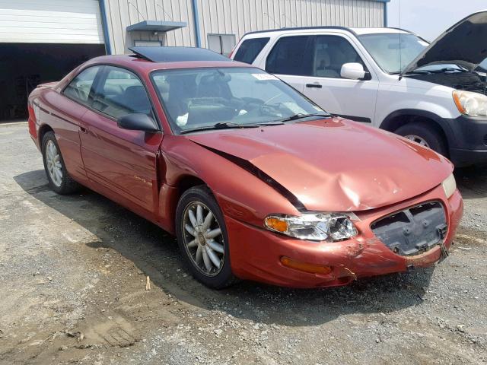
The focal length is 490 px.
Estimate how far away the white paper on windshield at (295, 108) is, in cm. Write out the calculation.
Opposite edges: (281, 103), (307, 113)
Physical size ≈ 24.1 cm
Size in the image = √((307 − 281)² + (113 − 103)²) = 28 px
Distance from the camera = focal length × physical size / size in the image = 490 × 24.1 / 28 = 421.8 cm
